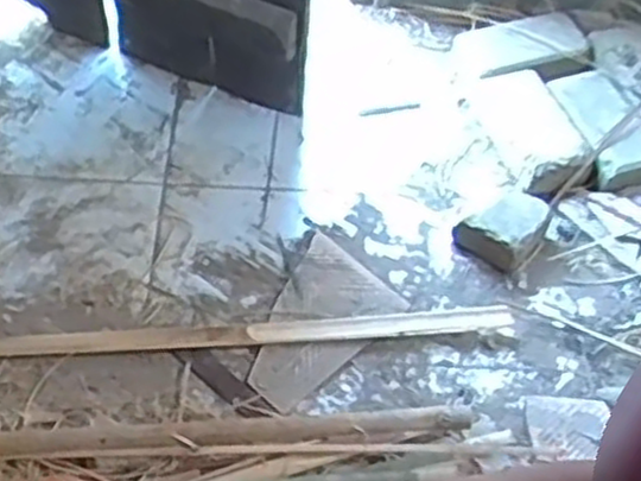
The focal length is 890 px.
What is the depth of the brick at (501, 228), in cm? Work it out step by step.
Endpoints: (537, 197), (478, 260)
Physical span ~ 12.6 cm
Span in pixels = sqrt((537 - 478)**2 + (260 - 197)**2) = 86 px
Distance = focal length * physical span / span in pixels = 890 * 12.6 / 86 = 130.4 cm
